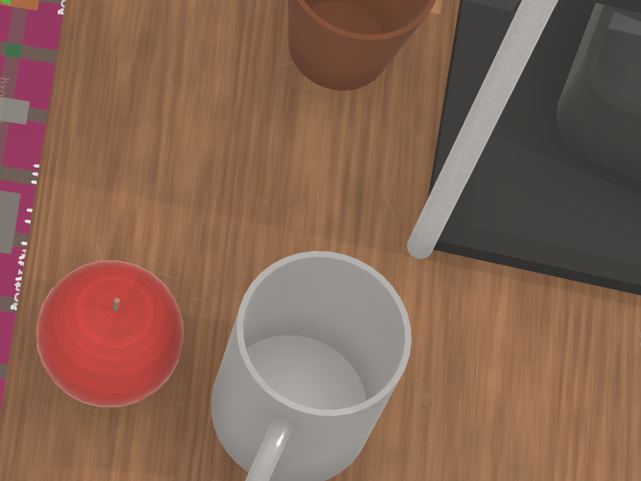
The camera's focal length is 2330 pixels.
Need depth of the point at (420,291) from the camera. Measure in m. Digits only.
1.2
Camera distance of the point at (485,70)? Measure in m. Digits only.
1.2
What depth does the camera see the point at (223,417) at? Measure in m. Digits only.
1.1
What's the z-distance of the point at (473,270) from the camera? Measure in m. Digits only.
1.2
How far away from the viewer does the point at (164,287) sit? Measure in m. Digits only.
1.1
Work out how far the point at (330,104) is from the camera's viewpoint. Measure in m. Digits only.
1.2
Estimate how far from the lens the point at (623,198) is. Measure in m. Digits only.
1.2
